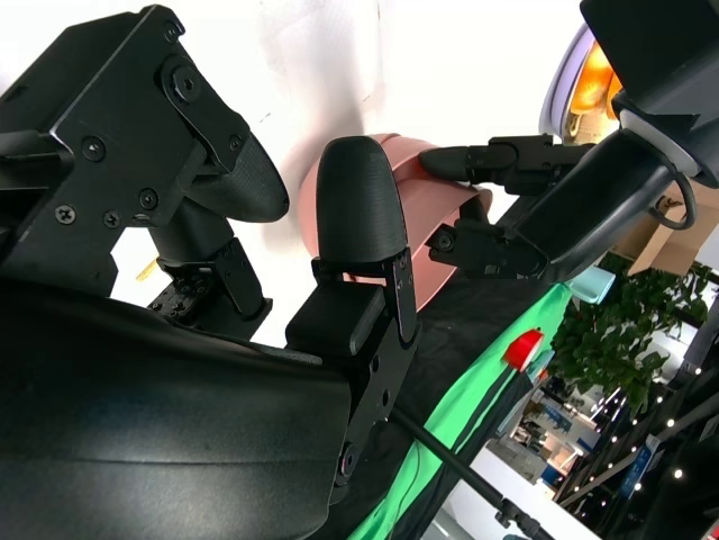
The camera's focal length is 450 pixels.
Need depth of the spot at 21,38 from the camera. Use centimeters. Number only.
17.3
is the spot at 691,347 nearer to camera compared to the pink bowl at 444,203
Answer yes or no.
no
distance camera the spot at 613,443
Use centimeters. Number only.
664.3
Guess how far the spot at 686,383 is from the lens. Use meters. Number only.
5.623
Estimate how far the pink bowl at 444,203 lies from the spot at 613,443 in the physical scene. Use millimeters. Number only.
7842
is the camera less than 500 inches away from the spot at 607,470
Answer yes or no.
yes
